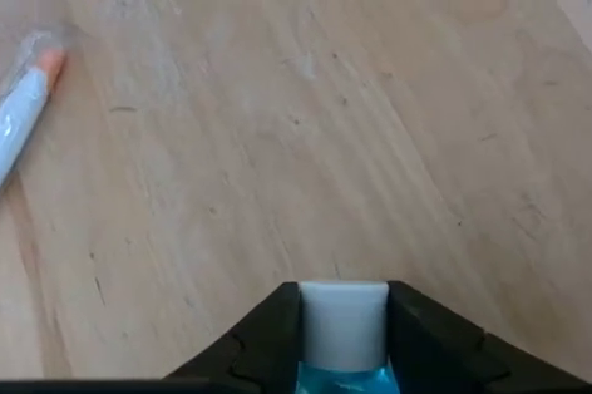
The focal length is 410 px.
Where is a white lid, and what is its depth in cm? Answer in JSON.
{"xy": [343, 305], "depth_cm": 9.4}
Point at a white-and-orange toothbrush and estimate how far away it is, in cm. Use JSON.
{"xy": [5, 132], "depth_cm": 15.8}
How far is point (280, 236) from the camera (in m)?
0.121
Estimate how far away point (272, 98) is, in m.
0.127
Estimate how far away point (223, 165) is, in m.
0.130
